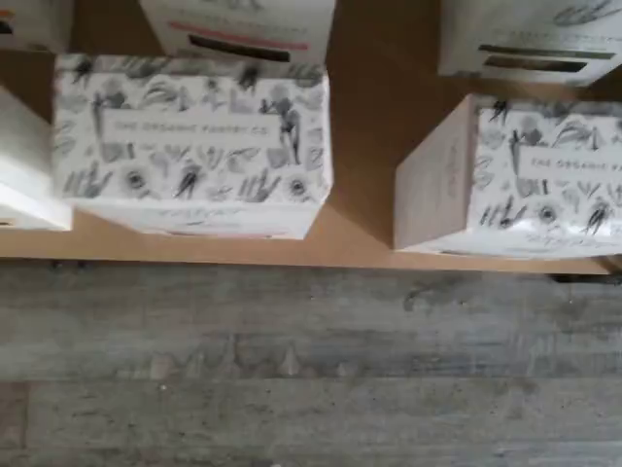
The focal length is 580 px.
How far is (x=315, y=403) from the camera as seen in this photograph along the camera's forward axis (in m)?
0.501

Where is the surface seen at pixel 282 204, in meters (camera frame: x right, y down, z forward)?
(-0.017, -0.018, 0.265)

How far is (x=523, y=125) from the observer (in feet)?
0.876

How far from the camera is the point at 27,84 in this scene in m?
0.439

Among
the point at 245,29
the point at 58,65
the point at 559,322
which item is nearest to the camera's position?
the point at 58,65

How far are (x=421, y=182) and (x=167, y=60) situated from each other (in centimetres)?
16.7

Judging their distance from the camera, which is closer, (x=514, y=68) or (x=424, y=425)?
(x=514, y=68)

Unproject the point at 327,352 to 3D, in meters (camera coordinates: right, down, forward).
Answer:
(0.007, 0.094, 0.506)

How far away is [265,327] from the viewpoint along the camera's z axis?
505mm

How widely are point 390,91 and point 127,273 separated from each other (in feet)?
0.868

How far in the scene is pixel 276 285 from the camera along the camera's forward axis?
510 millimetres

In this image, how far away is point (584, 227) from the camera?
0.881 feet

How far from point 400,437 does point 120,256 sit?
10.84 inches

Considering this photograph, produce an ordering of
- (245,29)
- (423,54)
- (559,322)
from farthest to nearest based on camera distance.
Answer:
(559,322) > (423,54) > (245,29)

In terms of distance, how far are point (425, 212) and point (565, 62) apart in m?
0.174

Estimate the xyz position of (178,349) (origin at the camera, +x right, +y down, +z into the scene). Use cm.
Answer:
(-11.9, 8.9, 49.7)

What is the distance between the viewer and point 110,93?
25.7 centimetres

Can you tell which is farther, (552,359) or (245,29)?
(552,359)

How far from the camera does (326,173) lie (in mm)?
263

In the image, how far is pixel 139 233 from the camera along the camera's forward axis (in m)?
0.435

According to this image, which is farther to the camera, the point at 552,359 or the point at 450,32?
the point at 552,359

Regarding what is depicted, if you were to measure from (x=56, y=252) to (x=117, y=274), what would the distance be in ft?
0.244

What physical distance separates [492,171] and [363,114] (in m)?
0.203
